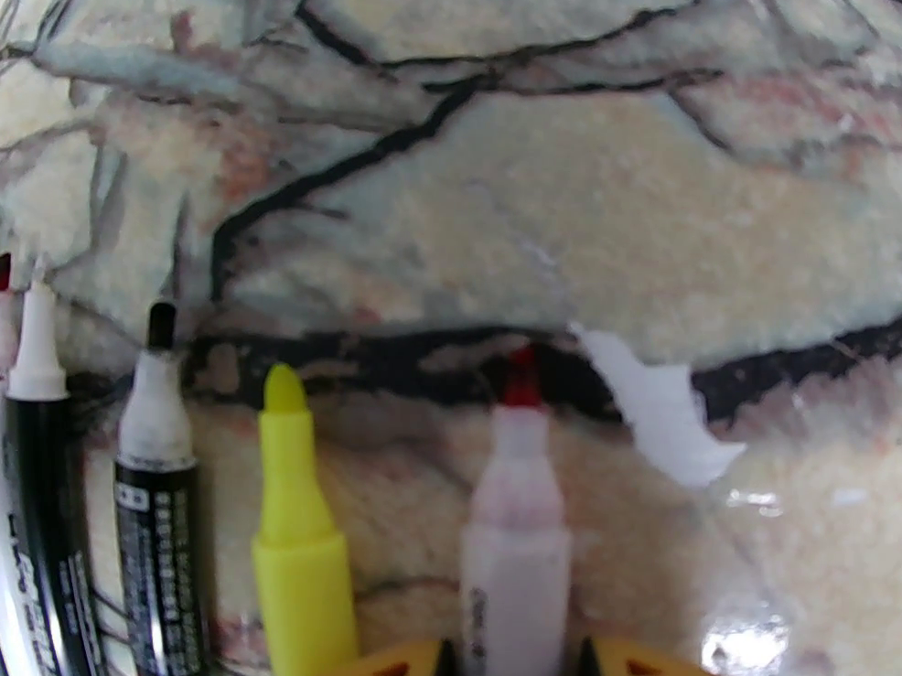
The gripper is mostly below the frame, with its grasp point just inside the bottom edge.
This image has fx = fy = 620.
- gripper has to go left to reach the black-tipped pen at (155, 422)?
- Yes
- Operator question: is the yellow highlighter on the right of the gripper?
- No
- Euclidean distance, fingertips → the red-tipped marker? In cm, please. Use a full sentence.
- The red-tipped marker is located 2.7 cm from the end effector's fingertips.
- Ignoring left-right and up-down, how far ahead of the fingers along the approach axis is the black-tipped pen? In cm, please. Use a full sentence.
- Only counting the approach direction, the black-tipped pen is forward of the fingertip plane by 1.0 cm.
